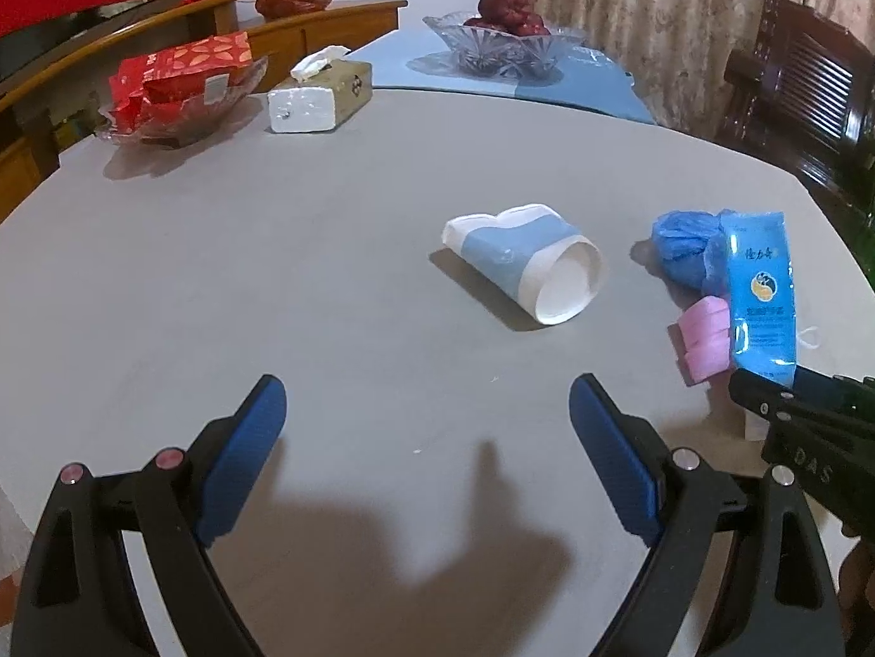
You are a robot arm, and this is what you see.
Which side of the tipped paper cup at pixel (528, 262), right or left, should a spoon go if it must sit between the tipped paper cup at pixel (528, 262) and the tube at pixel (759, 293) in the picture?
right
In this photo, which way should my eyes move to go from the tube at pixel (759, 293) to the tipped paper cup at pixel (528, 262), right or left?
left
